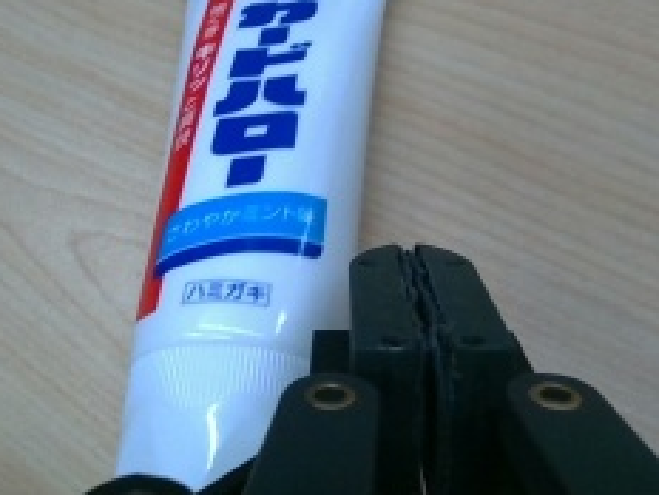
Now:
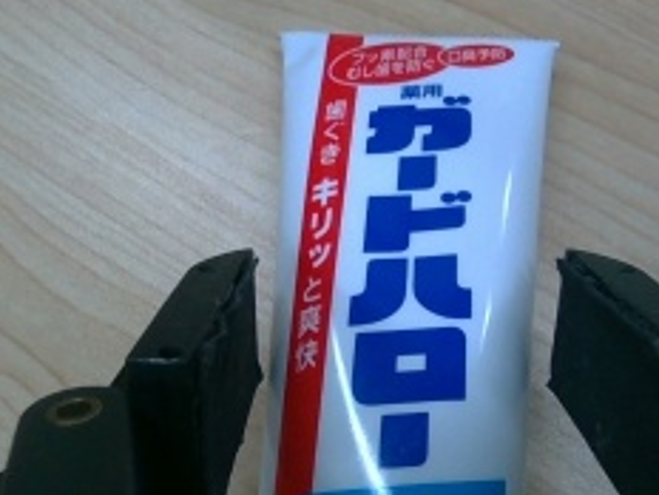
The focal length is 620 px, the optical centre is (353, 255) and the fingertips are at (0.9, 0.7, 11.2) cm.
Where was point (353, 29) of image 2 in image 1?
out of view
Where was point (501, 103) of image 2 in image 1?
out of view
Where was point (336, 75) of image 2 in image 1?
out of view
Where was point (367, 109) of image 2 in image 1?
[242, 6]
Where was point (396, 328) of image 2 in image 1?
[248, 114]
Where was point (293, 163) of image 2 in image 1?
[186, 44]
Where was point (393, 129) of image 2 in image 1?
[259, 14]
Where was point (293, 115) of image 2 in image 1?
[189, 18]
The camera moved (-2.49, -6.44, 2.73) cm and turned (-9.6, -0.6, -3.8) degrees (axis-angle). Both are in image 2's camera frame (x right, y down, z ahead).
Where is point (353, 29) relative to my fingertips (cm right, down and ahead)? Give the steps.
Same point in image 1: out of view, so can't triangulate
Depth by eye ~ 15.0 cm
Right of the camera = (x - centre x) * depth / focal length = (353 - 353) * 15.0 / 620 = 0.0 cm
Down from the camera = (y - centre y) * depth / focal length = (29 - 255) * 15.0 / 620 = -5.5 cm
From the fingertips = (right, down, depth) - fingertips = (0.0, -5.5, 15.0) - (0.9, 0.7, 11.2) = (-0.9, -6.2, 3.8) cm
Between the fingers? no
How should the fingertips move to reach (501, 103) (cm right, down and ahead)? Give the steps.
Same point in image 1: out of view, so can't triangulate
Depth by eye ~ 12.1 cm
Right of the camera = (x - centre x) * depth / focal length = (501 - 353) * 12.1 / 620 = 2.9 cm
Down from the camera = (y - centre y) * depth / focal length = (103 - 255) * 12.1 / 620 = -3.0 cm
From the fingertips = (right, down, depth) - fingertips = (2.9, -3.0, 12.1) - (0.9, 0.7, 11.2) = (2.0, -3.7, 0.9) cm
Between the fingers? no
